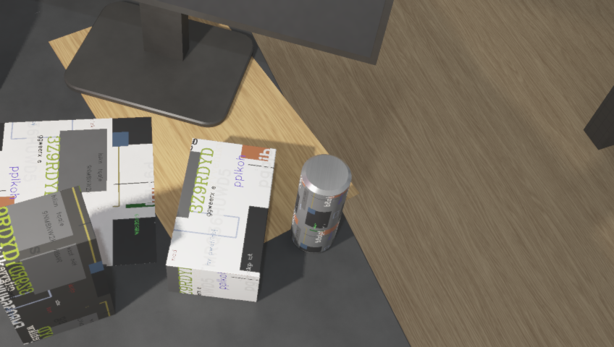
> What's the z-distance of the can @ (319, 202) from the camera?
Approx. 79 cm
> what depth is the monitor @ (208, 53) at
Approx. 103 cm
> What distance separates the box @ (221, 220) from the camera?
Approx. 82 cm
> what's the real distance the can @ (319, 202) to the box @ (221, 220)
Approx. 11 cm
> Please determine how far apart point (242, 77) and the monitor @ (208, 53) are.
Approx. 6 cm
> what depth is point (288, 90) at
Approx. 215 cm
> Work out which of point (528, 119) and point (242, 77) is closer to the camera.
Point (242, 77)
